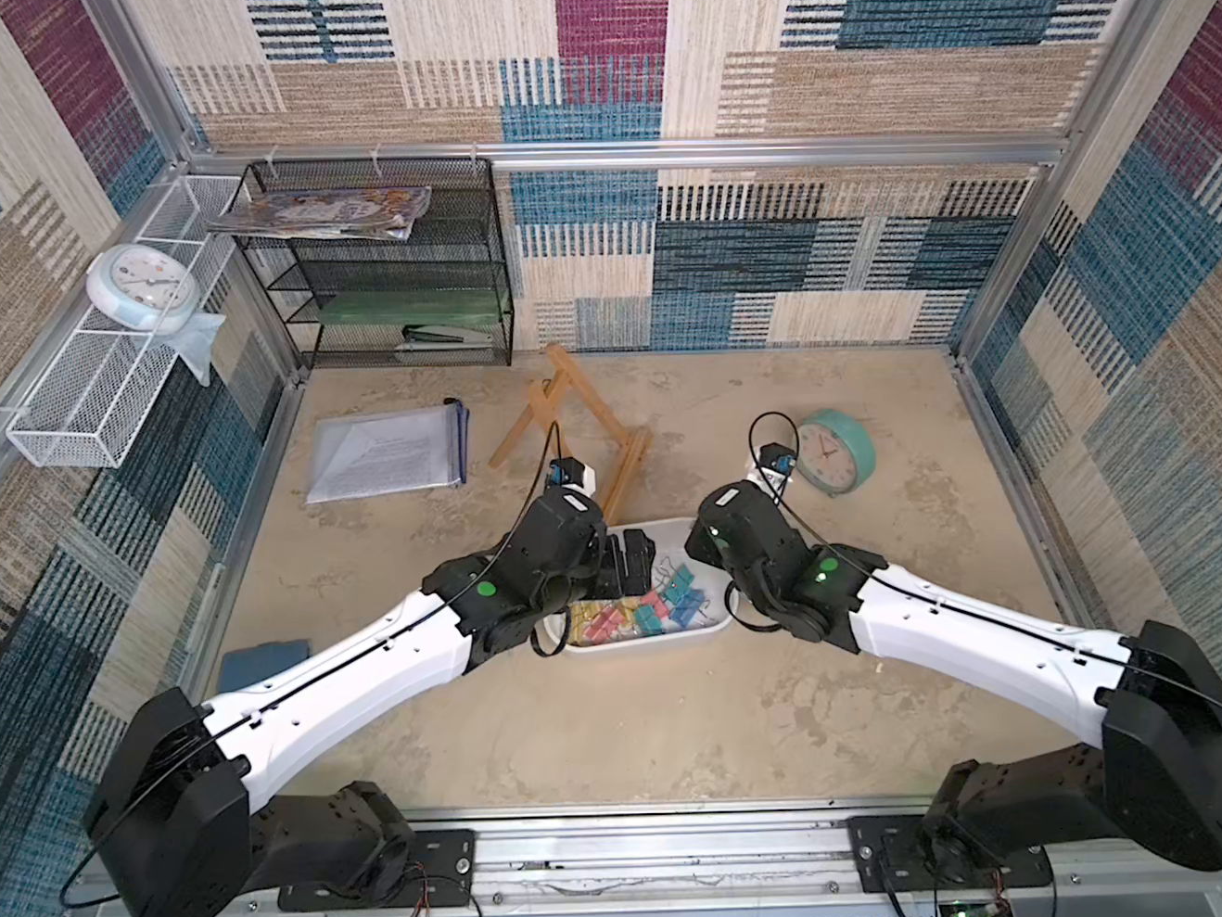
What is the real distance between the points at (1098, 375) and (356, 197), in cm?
102.2
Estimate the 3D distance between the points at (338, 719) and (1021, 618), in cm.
47.8
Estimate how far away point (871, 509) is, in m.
1.034
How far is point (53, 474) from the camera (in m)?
0.727
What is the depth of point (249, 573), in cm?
97.7
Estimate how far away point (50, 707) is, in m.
0.721
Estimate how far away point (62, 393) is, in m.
0.695
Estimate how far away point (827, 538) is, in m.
0.995
